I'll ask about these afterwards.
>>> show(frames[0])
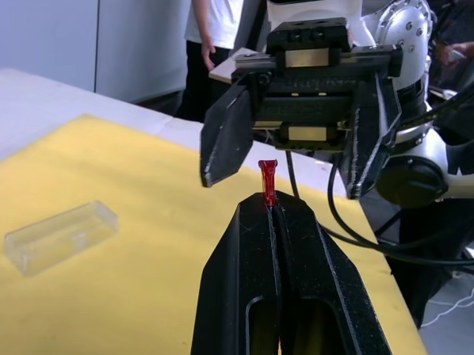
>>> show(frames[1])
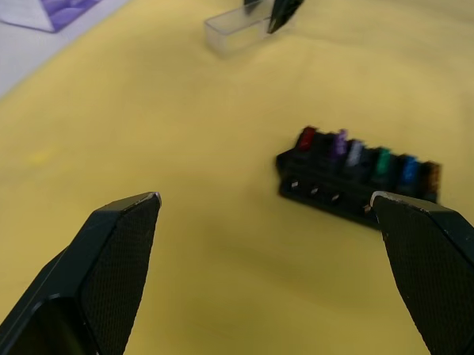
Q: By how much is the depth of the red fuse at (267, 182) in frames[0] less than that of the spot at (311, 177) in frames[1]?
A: 4.2 inches
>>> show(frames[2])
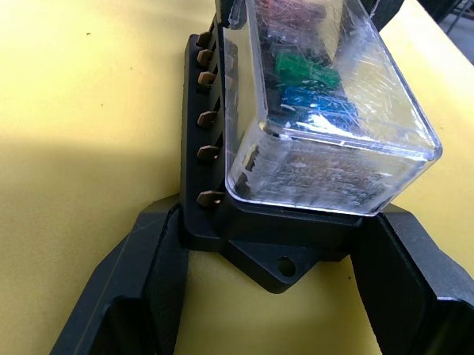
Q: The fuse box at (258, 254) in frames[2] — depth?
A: approximately 3.0 inches
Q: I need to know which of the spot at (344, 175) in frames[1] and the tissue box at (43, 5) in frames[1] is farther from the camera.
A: the tissue box at (43, 5) in frames[1]
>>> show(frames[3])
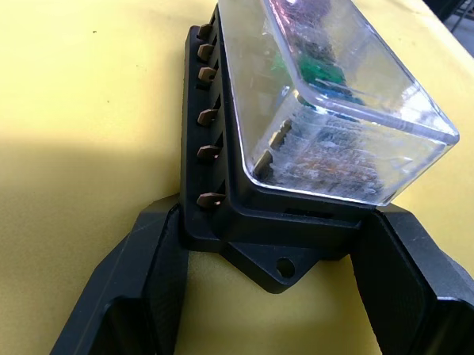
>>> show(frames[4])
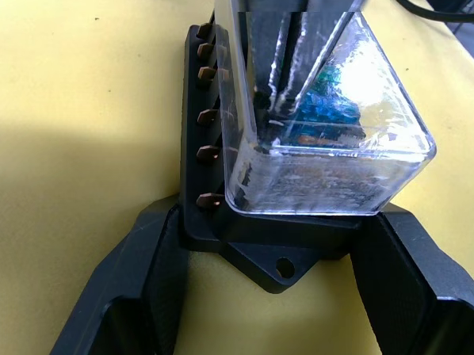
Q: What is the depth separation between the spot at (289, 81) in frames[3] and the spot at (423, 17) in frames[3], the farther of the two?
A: approximately 7.8 inches
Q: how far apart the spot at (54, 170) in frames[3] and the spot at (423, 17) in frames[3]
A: approximately 11.8 inches
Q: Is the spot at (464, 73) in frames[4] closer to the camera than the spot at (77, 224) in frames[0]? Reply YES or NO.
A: YES
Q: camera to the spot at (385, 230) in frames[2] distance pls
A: approximately 2.8 inches
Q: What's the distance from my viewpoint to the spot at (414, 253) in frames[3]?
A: approximately 2.5 inches
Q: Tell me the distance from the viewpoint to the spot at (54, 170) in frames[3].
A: approximately 3.6 inches
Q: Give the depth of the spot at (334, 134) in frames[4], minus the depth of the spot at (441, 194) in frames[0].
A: -9.4 inches
